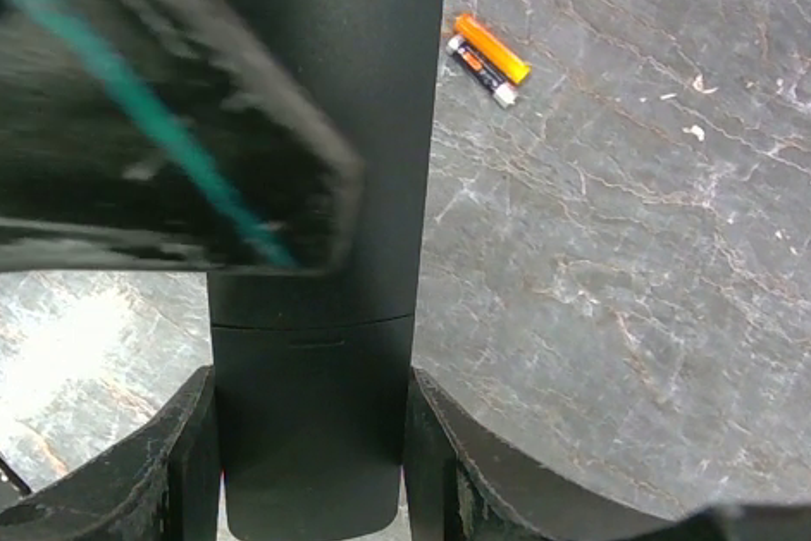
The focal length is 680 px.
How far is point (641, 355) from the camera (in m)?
0.323
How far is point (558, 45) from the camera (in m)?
0.335
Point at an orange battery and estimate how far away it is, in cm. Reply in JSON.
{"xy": [469, 28], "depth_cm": 32.4}
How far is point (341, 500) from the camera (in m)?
0.141
